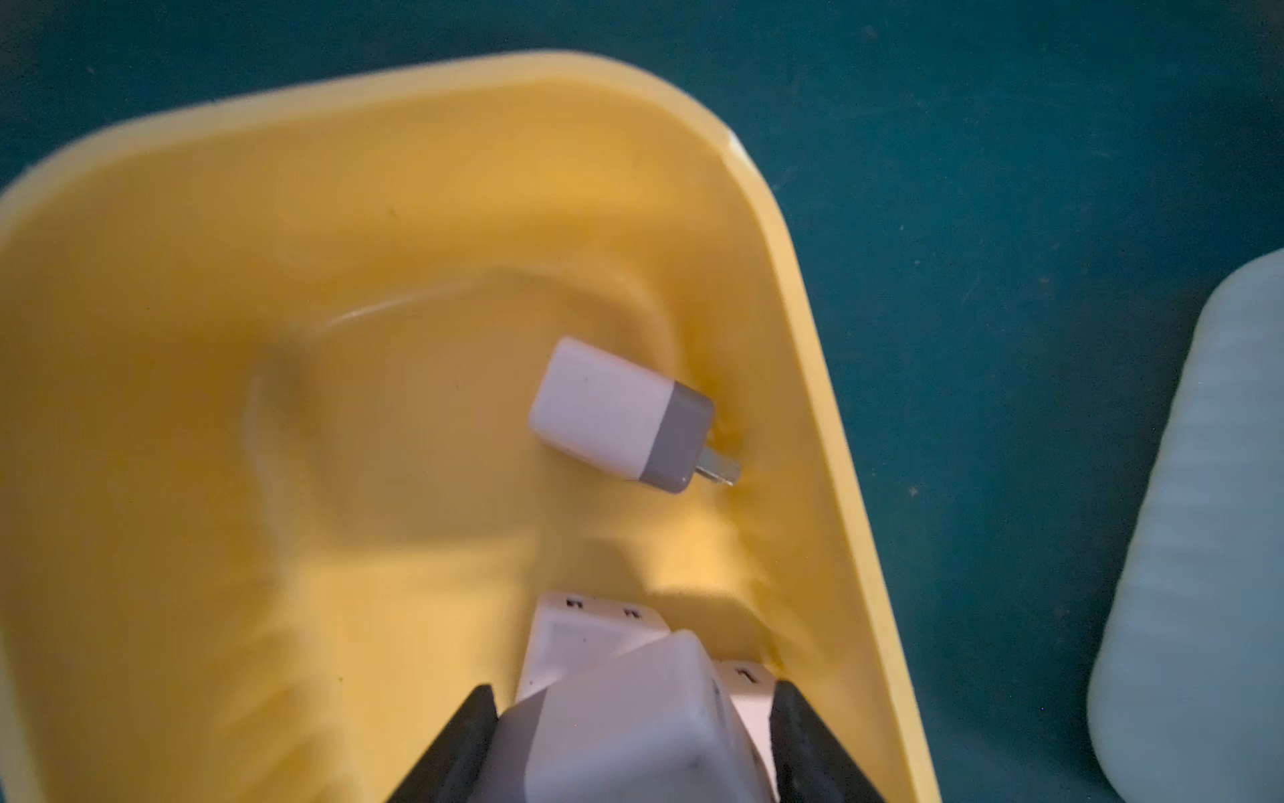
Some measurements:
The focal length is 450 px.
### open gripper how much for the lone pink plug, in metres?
0.028 m or so.

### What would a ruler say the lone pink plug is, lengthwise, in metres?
My estimate is 0.065 m.

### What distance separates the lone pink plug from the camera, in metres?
The camera is 0.122 m from the lone pink plug.

